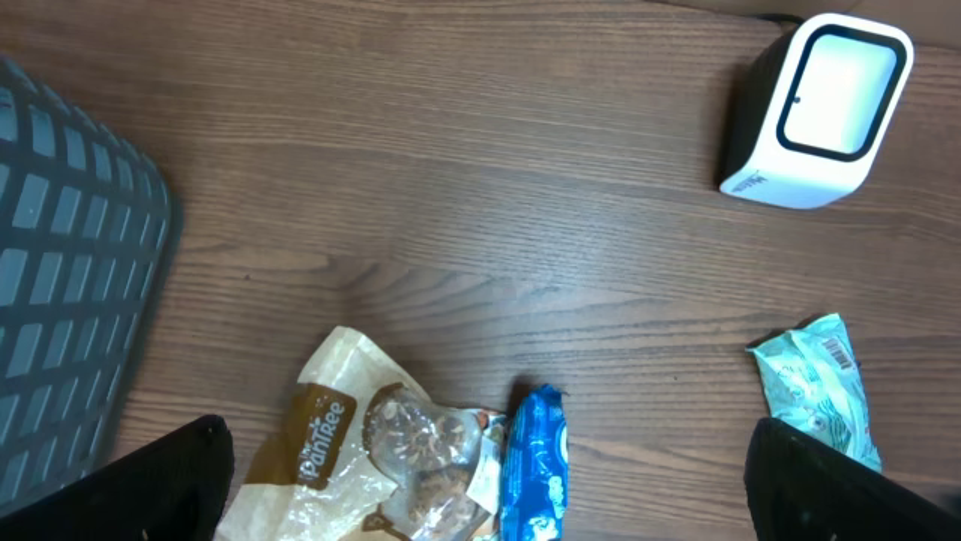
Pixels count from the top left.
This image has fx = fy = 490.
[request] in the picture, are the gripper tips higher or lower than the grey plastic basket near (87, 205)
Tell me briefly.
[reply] The gripper tips are lower in the picture.
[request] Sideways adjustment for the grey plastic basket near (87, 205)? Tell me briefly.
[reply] 22.1 centimetres to the left or so.
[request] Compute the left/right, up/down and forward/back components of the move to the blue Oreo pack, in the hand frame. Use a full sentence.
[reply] The fingertips need to go 3.7 centimetres to the right, 20.5 centimetres down and 18.3 centimetres forward.
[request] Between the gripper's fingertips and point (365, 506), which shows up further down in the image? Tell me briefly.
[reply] In the image, point (365, 506) appears further down.
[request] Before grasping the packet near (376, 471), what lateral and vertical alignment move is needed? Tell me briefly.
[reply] Approximately 7.7 centimetres to the left and 20.9 centimetres down.
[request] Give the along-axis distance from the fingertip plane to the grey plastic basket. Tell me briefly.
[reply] It's 18.7 centimetres.
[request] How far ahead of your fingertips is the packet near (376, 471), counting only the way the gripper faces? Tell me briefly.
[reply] About 17.9 centimetres, forward only.
